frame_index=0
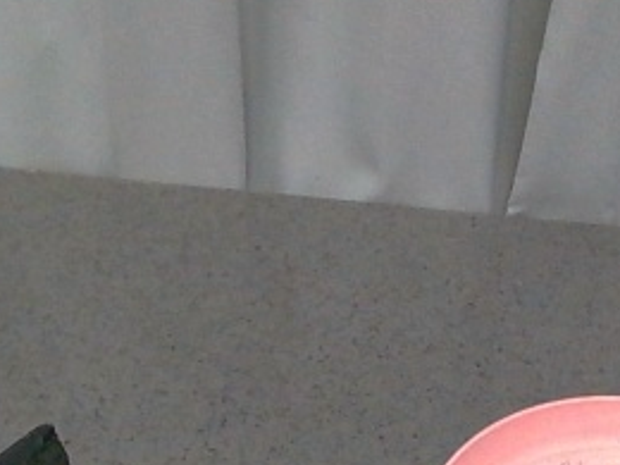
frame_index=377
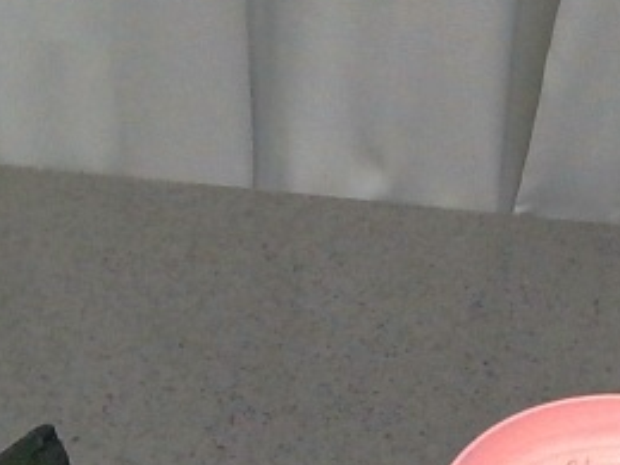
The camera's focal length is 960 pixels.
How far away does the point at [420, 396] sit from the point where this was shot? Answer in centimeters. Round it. About 54cm.
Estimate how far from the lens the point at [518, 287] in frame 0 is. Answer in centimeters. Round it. About 63cm.
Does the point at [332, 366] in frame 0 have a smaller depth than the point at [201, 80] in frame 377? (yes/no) Yes.
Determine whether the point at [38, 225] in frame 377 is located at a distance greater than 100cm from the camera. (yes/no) No.
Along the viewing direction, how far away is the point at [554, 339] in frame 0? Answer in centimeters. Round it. About 58cm.
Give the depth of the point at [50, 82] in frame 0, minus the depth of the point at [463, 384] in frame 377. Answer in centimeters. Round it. 18cm.
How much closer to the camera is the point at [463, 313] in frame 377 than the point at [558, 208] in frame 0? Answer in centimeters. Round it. 10cm.
